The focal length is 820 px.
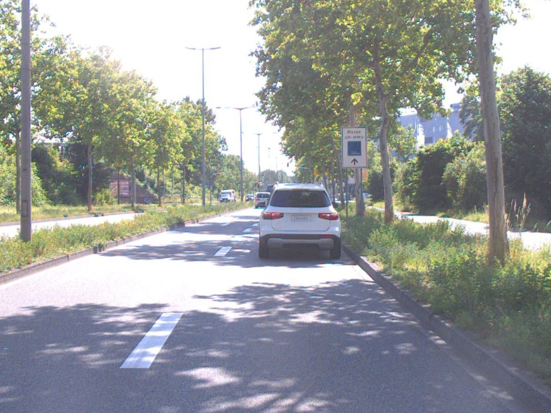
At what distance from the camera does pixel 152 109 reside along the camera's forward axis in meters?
72.7

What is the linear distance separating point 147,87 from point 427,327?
64.7 meters

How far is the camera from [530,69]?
34995 millimetres

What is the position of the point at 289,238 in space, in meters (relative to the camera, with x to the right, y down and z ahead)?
(0.30, 0.64, 17.22)

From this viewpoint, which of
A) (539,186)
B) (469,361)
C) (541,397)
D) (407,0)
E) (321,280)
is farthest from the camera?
(539,186)

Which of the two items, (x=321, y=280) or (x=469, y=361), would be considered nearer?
(x=469, y=361)

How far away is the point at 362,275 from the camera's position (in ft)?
47.0

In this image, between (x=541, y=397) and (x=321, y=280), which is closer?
(x=541, y=397)

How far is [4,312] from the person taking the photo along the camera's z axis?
985cm

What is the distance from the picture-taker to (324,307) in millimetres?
10662

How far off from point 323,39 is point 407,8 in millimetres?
15784

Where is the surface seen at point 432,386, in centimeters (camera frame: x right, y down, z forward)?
(123, 135, 644)

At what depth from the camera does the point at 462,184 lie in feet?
158

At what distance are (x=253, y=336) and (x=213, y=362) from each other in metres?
1.29

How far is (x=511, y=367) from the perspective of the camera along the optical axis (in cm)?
654

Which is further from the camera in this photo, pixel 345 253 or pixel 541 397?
pixel 345 253

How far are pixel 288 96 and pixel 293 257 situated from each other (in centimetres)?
2256

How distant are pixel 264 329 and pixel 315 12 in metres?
20.7

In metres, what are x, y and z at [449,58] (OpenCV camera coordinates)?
(5.98, -4.86, 28.13)

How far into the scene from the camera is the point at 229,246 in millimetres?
21445

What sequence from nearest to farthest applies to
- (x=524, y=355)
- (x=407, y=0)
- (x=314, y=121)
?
(x=524, y=355)
(x=407, y=0)
(x=314, y=121)

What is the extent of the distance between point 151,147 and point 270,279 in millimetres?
65416

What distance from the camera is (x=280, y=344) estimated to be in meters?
8.09
